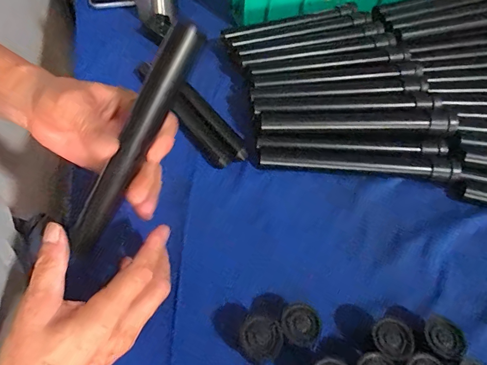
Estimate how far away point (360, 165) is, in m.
0.445
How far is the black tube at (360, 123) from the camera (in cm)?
46.3
